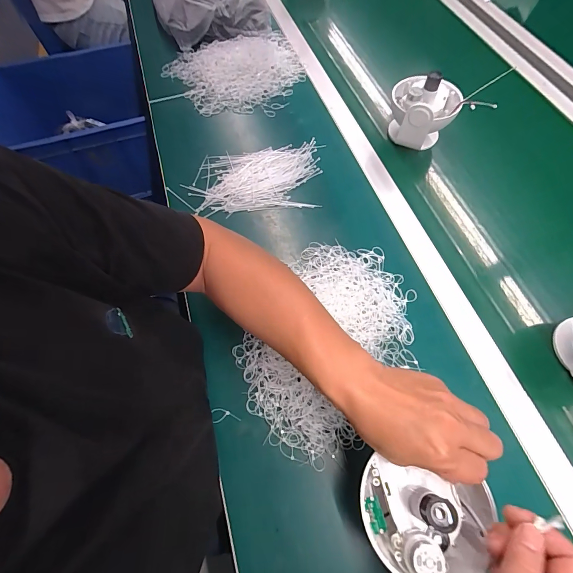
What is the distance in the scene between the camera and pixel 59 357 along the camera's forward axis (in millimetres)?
213

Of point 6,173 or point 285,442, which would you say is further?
point 285,442

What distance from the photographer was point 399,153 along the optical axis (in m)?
0.650

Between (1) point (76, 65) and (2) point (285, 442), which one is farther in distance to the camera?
(1) point (76, 65)

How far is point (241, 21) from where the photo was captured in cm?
68.5

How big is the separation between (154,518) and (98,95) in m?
1.242

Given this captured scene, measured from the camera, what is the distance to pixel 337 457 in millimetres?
384

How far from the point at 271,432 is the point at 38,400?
26.2cm

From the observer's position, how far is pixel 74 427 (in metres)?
0.212

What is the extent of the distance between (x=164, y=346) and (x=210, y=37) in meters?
0.735

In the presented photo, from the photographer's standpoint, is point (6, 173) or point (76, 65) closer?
point (6, 173)

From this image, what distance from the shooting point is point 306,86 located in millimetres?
678

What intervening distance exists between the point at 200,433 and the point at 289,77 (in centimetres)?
68.6

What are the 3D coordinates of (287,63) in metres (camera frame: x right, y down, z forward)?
(0.002, -0.480, 0.670)

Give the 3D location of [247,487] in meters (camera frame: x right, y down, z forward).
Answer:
(-0.043, 0.226, 0.377)

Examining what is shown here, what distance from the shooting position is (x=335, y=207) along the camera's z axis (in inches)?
21.14

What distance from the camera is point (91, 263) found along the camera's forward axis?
24.1 centimetres

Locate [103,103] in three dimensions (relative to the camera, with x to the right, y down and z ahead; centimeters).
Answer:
(-61.2, -61.4, 104.7)

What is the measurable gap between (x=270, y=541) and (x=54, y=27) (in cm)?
151.4

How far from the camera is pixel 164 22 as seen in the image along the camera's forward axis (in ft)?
2.199

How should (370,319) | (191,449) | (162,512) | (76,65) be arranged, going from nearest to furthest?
(162,512)
(191,449)
(370,319)
(76,65)

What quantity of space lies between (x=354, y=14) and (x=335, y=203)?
3.040ft

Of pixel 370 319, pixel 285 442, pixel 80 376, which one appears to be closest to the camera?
pixel 80 376
